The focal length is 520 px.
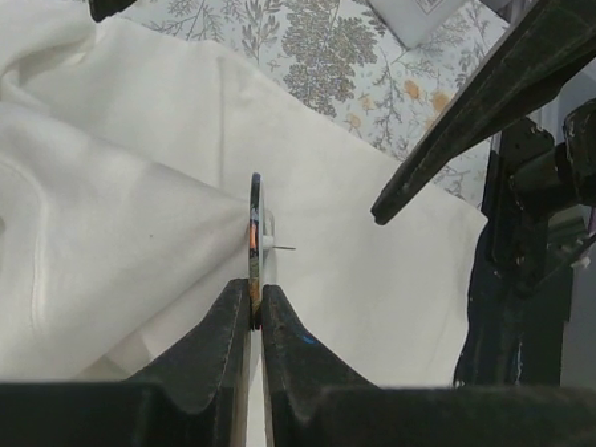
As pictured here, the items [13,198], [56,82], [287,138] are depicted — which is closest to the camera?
[13,198]

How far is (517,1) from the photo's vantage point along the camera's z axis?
0.697 meters

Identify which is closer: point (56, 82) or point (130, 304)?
point (130, 304)

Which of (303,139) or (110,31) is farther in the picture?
(303,139)

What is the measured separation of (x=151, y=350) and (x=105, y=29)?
0.280 m

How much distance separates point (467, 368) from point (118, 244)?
36.8 centimetres

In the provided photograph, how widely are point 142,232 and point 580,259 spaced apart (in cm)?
54.0

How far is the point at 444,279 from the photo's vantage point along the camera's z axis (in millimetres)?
469

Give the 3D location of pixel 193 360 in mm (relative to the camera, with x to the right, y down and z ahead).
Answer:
(-18, 23, 87)

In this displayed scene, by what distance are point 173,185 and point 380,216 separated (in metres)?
0.087

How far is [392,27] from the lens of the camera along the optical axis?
555 mm

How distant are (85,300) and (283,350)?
0.400 feet

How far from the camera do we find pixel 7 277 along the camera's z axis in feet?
0.662

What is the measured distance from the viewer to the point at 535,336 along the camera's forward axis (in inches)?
20.14

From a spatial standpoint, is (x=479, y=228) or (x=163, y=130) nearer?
(x=163, y=130)

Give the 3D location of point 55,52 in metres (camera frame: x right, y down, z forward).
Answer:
(-0.174, -0.123, 0.362)

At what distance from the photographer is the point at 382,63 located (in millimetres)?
537

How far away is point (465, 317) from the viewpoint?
0.460 metres

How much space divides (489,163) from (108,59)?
0.393 metres

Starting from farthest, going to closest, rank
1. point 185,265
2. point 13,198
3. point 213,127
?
point 213,127
point 13,198
point 185,265

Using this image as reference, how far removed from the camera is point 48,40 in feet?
1.140

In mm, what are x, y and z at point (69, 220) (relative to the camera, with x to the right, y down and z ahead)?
(-91, -1, 200)

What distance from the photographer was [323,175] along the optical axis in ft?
1.469
